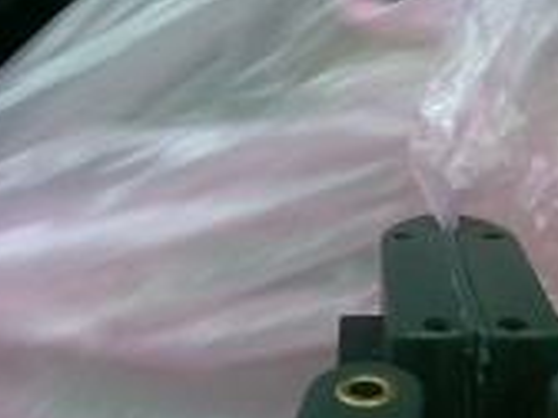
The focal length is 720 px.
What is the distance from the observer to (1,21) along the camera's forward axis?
2.009m

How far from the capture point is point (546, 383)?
0.255 feet

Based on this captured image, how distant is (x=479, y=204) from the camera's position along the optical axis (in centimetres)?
11.4

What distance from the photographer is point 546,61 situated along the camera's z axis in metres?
0.119

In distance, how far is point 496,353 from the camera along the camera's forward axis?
0.254 feet

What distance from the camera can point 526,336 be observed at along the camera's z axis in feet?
0.254

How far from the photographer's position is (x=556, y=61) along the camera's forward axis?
11.9 cm

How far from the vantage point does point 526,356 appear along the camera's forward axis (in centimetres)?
7.7

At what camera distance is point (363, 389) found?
0.244 ft

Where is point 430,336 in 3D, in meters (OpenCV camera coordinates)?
(0.017, 0.014, 0.079)
